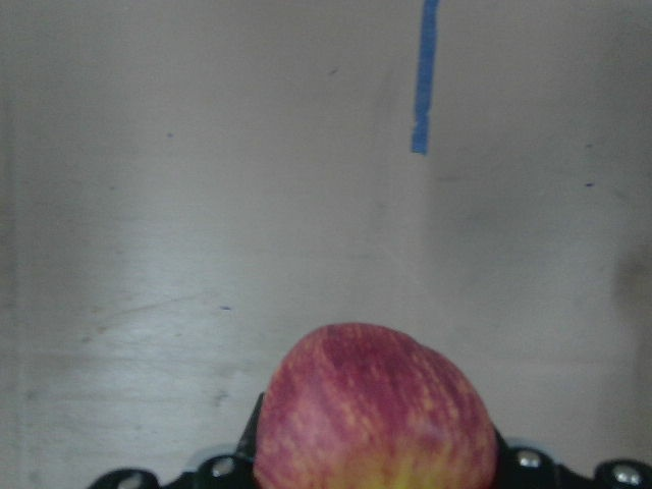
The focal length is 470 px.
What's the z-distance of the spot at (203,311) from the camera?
0.30 meters

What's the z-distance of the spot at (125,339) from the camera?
0.30 meters

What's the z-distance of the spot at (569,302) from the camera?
0.31 meters

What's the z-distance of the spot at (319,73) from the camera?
0.29 meters

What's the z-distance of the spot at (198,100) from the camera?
0.29 meters

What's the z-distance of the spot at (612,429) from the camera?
0.32 meters

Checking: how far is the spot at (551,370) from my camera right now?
0.31 meters

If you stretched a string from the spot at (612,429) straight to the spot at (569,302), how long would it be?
0.09 meters

